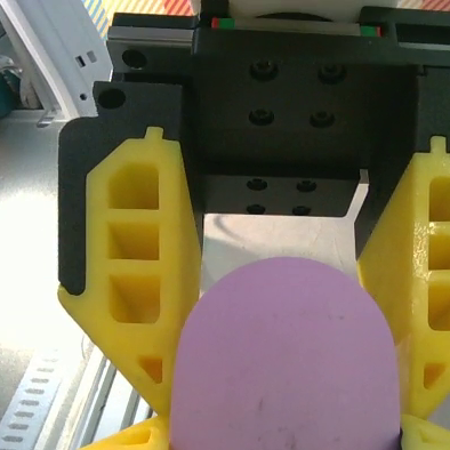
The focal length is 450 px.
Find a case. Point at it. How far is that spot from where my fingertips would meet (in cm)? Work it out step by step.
Where the fingertips would meet: at (282, 444), depth ≈ 9.3 cm
Case: at (286, 400), depth ≈ 7.6 cm
Ahead = object depth - fingertip depth = 7.6 - 9.3 = -1.7 cm
Right of the fingertips ≈ 0.0 cm
Down from the fingertips ≈ -1.4 cm
Total distance = √(ahead² + right² + down²) = √((-1.7)² + 0.0² + (-1.4)²) = 2.2 cm
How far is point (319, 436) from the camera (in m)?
0.07
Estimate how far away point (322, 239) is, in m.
0.51
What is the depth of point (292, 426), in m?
0.07
